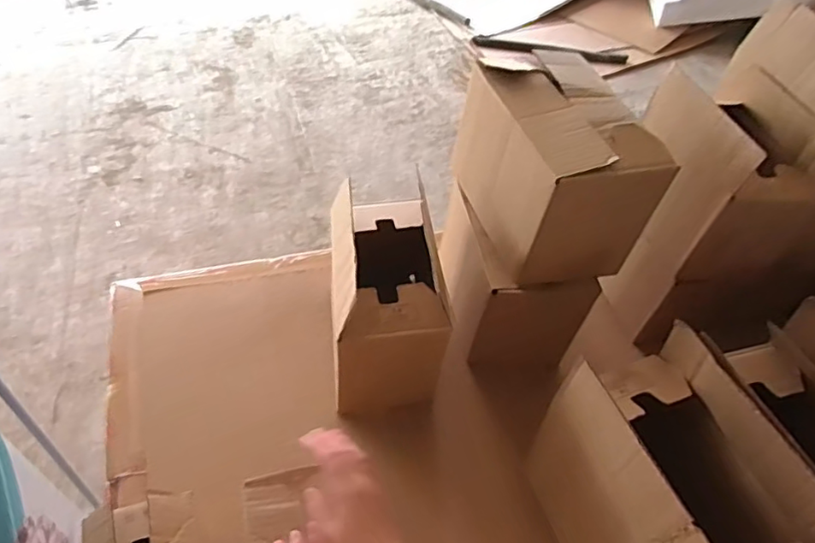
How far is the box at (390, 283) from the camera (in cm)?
70.1
